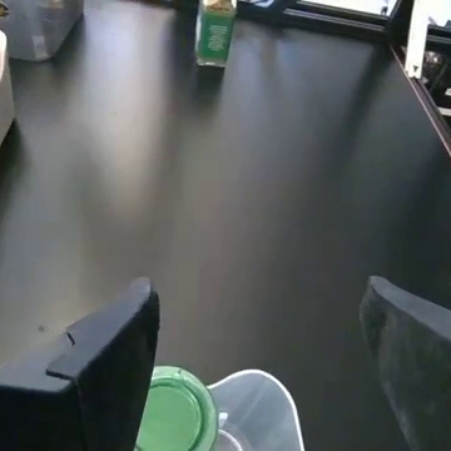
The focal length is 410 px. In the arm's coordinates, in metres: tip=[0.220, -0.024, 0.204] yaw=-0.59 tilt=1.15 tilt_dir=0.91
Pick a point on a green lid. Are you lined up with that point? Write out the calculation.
Green lid: at (174, 407)
Spot straight below the gripper: (215, 416)
Gap right in the picture ≈ -0.017 m
Gap up in the picture ≈ 0.002 m
Picture right, in the arm's axes = (cos(yaw), sin(yaw)) = (cos(-0.59), sin(-0.59)) = (0.831, -0.556)
Picture up, in the arm's axes = (-sin(yaw), cos(yaw)) = (0.556, 0.831)
Move = gap right * picture right + gap up * picture up = -0.017 * (0.831, -0.556) + 0.002 * (0.556, 0.831) = (-0.013, 0.011) m
Goal = tip + move = (0.220, -0.024) + (-0.013, 0.011) = (0.207, -0.013) m
Distance to move = sqrt((-0.013)^2 + 0.011^2) = 0.017 m
Lined up (within 0.02 m)? 0.017 < 0.02, so yes
